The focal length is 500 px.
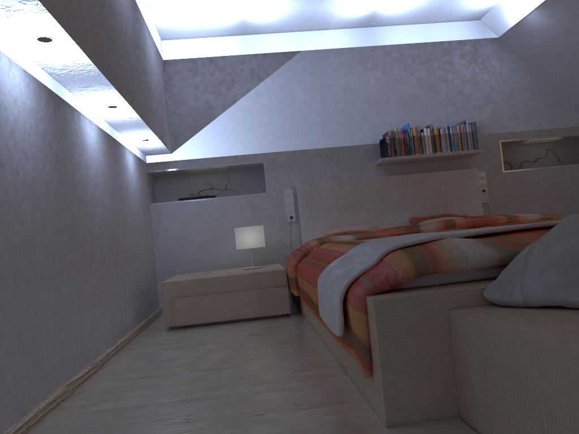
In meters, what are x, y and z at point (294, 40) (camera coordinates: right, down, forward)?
(0.04, -1.59, 4.53)

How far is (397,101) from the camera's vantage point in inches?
180

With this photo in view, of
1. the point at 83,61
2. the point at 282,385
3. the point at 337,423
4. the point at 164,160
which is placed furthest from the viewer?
the point at 164,160

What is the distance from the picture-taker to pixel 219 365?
7.51 feet

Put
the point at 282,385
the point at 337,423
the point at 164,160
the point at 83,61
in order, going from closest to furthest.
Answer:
the point at 337,423
the point at 282,385
the point at 83,61
the point at 164,160

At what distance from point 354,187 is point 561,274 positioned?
3.14 m

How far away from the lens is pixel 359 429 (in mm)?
1412

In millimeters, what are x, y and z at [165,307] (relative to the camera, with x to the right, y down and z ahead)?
(-843, 613, 3406)

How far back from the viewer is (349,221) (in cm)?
439

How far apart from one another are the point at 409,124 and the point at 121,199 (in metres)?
2.50

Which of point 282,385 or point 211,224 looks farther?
point 211,224

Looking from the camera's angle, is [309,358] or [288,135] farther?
[288,135]

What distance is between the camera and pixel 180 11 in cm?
390

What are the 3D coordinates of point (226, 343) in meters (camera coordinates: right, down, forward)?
(-0.35, 0.70, 2.78)

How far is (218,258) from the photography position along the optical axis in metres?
4.38

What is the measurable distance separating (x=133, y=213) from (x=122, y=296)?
29.1 inches

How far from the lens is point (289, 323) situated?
320 centimetres

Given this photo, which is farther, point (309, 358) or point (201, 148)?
point (201, 148)

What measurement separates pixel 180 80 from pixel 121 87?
187 cm

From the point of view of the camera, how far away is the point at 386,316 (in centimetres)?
142

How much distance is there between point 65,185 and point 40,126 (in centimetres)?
32

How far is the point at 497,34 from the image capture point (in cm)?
467

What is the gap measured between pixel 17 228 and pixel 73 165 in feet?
2.37
